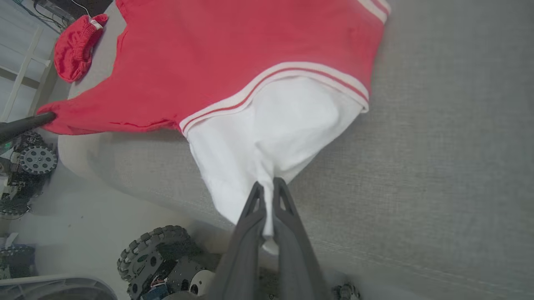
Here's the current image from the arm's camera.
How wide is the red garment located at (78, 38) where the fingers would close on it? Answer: Approx. 7.7 cm.
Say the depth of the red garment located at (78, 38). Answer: Approx. 43.5 cm.
